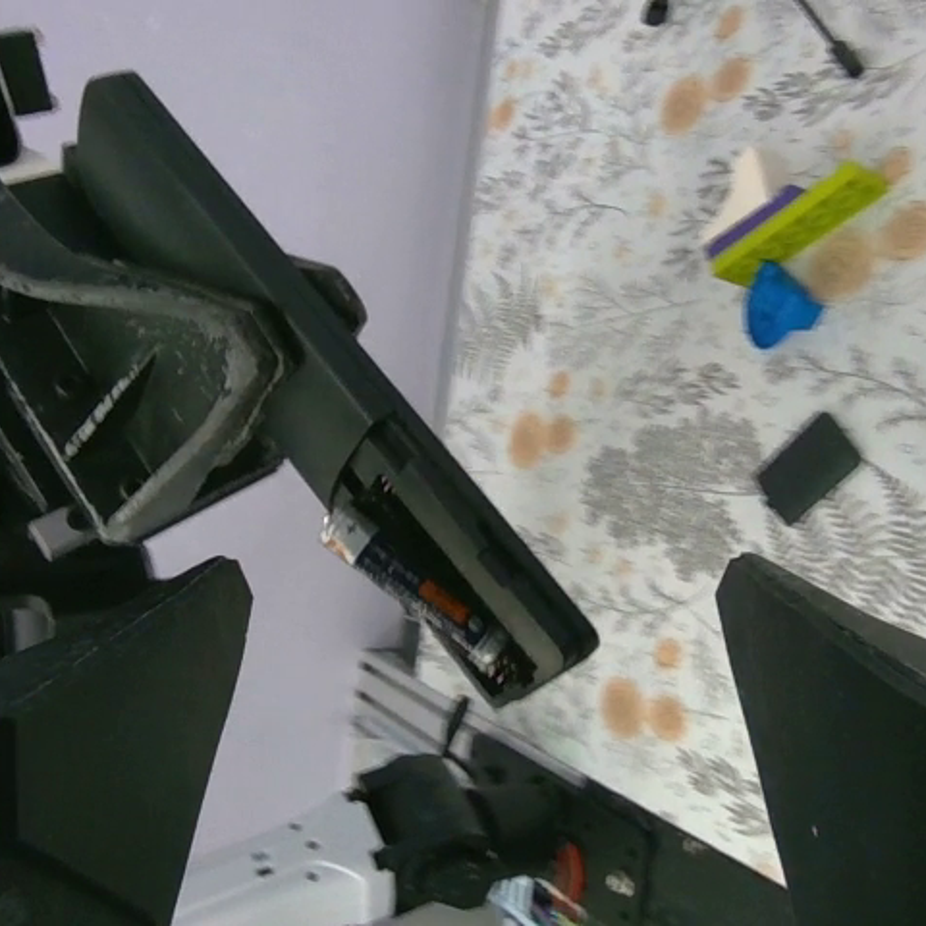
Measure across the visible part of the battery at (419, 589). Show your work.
True size ≈ 4.3 cm
Edge pixels: (326, 516), (500, 654)
Size in pixels = sqrt((500 - 326)^2 + (654 - 516)^2) = 222 px
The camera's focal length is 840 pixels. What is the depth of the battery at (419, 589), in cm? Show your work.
Distance from the camera = focal length * true size / size in pixels = 840 * 4.3 / 222 = 16.3 cm
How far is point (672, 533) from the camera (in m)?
0.531
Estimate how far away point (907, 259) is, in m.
0.420
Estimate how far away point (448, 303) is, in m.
0.822
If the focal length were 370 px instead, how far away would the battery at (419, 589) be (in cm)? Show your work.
Distance from the camera = focal length * true size / size in pixels = 370 * 4.3 / 222 = 7.2 cm
